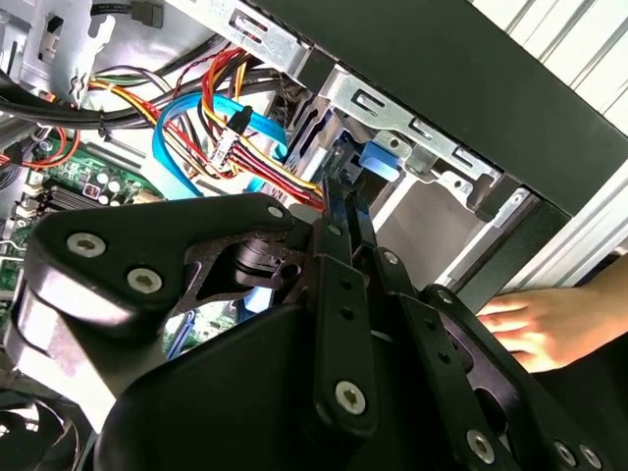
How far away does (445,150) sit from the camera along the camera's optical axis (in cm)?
15.1

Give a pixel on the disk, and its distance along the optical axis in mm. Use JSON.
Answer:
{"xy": [380, 162], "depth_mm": 157}

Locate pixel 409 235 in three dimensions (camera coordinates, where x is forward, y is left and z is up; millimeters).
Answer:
(263, -65, -1)

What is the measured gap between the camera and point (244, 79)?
0.218 meters

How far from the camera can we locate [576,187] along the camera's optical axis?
0.159 m

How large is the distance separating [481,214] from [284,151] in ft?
0.373

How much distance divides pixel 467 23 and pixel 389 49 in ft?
0.087

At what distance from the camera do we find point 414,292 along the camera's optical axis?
4.59 inches

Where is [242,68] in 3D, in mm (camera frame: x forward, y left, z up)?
(211, 38, 90)

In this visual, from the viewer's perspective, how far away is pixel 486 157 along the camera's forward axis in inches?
5.89

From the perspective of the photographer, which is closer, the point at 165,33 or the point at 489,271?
the point at 489,271

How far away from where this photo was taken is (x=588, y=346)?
0.408m

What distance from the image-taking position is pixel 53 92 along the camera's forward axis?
0.225 m

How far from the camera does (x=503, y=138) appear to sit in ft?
0.480

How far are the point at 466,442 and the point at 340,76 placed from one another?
4.46 inches

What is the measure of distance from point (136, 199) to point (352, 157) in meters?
0.203

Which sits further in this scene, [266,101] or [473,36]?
[266,101]

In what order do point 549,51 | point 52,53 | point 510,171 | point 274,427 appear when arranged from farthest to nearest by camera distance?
point 549,51 → point 52,53 → point 510,171 → point 274,427
